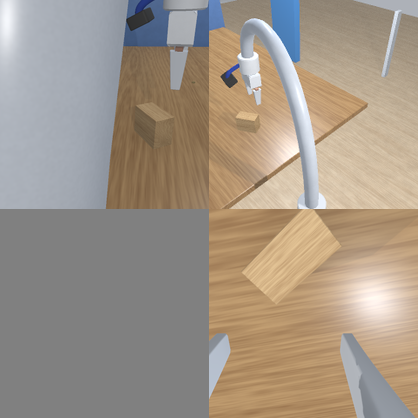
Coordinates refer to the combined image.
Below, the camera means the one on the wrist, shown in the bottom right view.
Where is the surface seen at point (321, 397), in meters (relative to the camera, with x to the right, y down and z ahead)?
(0.015, 0.153, 0.349)

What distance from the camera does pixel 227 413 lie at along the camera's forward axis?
13.69 inches

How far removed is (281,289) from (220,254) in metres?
0.105

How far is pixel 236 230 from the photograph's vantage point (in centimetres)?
21.5

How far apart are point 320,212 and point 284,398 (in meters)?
0.302

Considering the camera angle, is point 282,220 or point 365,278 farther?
point 365,278

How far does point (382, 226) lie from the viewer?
229mm

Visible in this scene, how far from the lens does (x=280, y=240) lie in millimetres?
161

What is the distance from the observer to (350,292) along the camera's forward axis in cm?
26.3

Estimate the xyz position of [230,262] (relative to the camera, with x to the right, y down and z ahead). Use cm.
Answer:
(-10.3, -6.3, 23.0)

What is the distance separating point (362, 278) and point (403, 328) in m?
0.107

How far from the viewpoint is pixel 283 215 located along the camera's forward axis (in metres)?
0.213

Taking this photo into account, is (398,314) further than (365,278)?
Yes

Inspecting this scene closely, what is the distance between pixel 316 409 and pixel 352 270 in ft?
0.878

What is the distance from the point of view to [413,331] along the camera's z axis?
0.301 m

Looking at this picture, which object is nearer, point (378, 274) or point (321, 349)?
point (378, 274)

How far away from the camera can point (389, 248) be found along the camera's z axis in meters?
0.242
